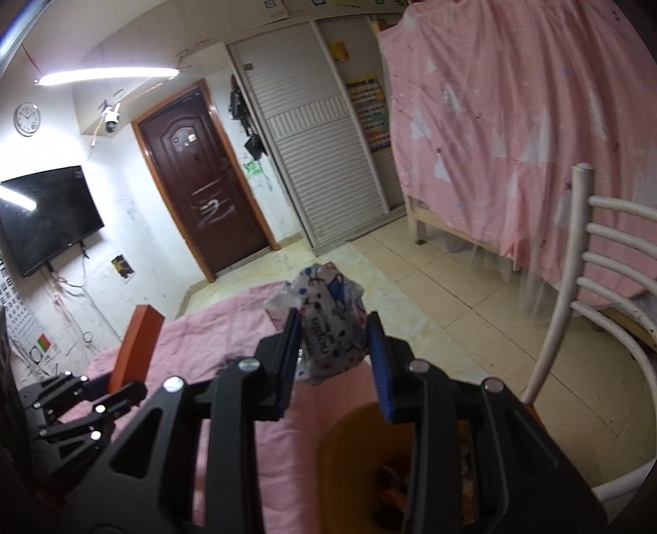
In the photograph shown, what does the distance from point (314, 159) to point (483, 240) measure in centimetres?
140.4

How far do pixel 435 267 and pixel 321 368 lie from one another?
1.523m

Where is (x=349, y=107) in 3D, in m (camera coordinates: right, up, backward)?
(0.140, 1.244, -1.809)

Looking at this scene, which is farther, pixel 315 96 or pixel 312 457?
pixel 315 96

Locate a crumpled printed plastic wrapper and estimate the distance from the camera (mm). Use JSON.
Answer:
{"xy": [329, 321], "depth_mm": 116}

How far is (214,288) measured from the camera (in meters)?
2.464

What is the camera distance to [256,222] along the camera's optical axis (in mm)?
2643

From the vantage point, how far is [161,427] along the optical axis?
0.146ft

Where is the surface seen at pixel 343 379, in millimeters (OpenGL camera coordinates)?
(16, -174, -338)

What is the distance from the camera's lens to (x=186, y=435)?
0.052 meters

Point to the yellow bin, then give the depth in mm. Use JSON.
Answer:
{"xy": [353, 436], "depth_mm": 262}

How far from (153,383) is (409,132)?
5.134 feet

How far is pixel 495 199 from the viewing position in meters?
0.940

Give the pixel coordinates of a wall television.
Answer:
[45,214]

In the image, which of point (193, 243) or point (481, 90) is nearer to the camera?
point (481, 90)

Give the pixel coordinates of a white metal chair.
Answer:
(566, 293)

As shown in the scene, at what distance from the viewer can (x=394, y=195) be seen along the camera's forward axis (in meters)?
2.261

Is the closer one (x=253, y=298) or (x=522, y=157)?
(x=253, y=298)

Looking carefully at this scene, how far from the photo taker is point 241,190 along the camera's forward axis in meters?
2.498

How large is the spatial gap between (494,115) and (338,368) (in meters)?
1.149

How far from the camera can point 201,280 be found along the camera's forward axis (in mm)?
2616
